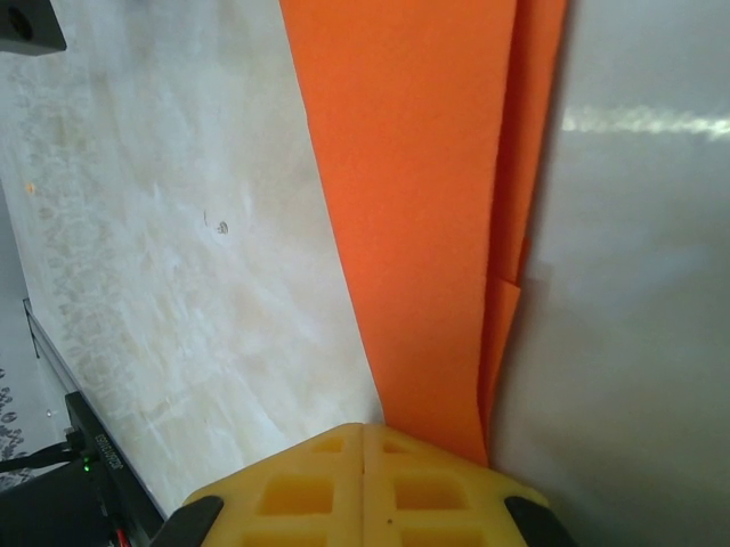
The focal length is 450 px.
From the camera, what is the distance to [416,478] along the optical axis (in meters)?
0.069

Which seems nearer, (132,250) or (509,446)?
(509,446)

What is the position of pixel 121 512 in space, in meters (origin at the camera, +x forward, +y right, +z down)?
(0.283, -0.156, 0.149)

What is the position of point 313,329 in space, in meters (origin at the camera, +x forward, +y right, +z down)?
(0.101, -0.012, 0.012)

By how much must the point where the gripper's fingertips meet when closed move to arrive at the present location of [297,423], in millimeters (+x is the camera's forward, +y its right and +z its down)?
(22, -18, 2)

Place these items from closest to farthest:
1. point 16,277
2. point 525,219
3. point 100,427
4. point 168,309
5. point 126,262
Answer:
point 525,219, point 168,309, point 126,262, point 100,427, point 16,277

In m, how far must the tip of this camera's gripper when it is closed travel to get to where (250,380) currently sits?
0.050

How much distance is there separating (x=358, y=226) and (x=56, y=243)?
293mm

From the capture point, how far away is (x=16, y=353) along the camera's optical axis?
501 millimetres

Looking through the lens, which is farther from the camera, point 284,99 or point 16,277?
point 16,277

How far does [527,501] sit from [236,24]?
0.105 m

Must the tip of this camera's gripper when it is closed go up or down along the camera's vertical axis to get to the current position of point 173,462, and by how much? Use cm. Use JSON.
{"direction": "down", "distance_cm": 5.0}

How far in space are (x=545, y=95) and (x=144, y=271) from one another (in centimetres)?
16.4

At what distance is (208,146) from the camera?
0.116 m

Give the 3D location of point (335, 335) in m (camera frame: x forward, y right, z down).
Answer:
(0.095, -0.006, 0.012)

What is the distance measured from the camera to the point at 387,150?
6.8cm

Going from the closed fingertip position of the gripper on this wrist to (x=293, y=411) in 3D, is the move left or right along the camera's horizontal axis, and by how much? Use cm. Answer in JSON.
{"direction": "left", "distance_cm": 1.9}

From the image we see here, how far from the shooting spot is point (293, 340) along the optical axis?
107 mm

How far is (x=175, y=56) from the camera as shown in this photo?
11.9 centimetres

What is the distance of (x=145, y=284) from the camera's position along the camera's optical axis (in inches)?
6.97

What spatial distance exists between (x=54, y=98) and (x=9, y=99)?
120 millimetres

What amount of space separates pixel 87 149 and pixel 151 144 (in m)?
0.075

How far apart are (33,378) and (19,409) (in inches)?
1.59

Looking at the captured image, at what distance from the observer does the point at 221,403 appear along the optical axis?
14.9 cm

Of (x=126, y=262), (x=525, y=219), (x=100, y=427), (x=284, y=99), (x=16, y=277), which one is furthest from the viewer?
(x=16, y=277)

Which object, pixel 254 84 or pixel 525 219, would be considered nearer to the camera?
pixel 525 219

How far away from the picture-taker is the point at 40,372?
51.3cm
